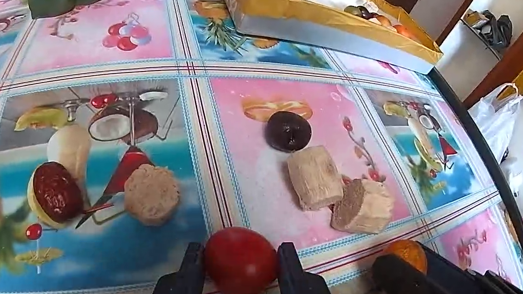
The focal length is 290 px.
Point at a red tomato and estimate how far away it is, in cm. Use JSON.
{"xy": [240, 260], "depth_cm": 10.7}
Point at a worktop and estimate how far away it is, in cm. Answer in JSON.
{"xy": [65, 49], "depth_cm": 17.5}
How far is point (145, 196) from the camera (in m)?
0.12
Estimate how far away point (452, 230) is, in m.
0.18
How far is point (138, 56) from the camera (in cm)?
18.8
